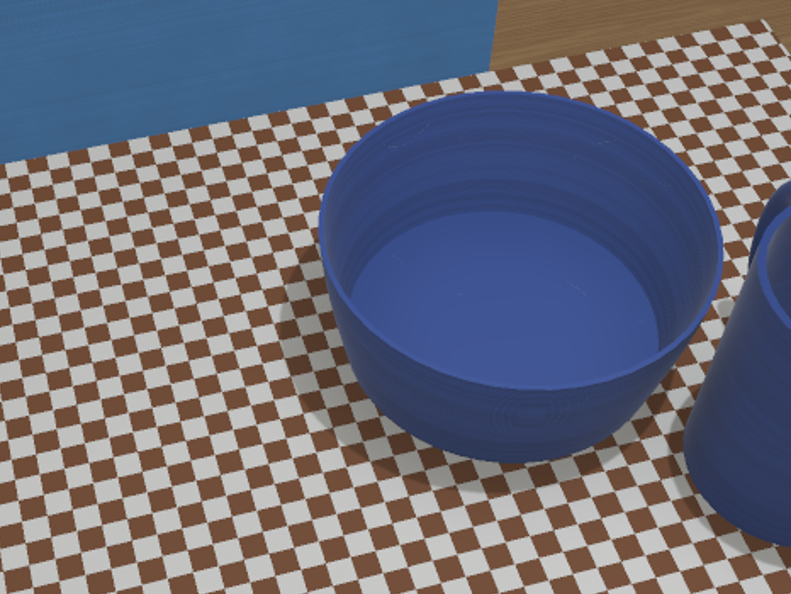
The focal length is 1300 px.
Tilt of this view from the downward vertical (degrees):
40
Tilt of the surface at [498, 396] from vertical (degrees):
4
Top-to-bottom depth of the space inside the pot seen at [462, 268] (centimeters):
6.1
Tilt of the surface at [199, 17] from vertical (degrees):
0
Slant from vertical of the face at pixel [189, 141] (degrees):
90
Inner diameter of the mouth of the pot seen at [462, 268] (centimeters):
15.2
